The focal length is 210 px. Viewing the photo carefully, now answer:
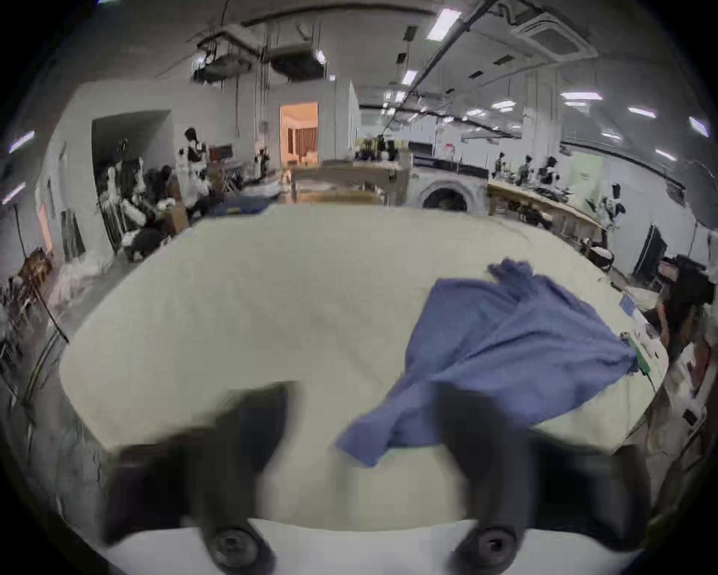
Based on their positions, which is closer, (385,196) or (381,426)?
(381,426)

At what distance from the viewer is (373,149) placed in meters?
2.358

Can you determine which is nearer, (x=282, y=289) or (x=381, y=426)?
(x=381, y=426)

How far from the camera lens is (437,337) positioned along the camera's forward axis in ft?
0.965

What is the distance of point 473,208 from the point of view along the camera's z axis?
4.434ft

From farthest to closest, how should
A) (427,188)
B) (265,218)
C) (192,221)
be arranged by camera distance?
(192,221) > (427,188) > (265,218)

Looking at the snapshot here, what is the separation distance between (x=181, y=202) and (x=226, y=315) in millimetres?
3010

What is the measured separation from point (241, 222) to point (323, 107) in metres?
5.914

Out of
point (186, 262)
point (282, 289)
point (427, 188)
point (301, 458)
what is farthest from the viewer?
point (427, 188)

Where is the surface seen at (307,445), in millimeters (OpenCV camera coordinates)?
(-54, 165, 179)

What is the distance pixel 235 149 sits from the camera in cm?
423.0

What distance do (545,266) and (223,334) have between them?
0.906 m

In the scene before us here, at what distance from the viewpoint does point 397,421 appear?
0.184 m

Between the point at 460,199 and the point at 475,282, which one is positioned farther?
the point at 460,199

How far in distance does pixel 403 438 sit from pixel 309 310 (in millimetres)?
241

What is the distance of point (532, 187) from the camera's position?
339.7 centimetres

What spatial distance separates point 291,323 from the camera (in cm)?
32.0

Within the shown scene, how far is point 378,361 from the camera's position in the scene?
27.4 cm

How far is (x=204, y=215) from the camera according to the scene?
2.643m

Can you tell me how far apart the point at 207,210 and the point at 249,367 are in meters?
3.481

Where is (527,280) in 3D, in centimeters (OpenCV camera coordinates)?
(39.6, -1.7, 40.0)

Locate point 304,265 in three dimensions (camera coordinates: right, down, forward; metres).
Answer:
(-0.124, -0.051, 0.465)

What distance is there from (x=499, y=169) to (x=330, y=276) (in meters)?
6.924
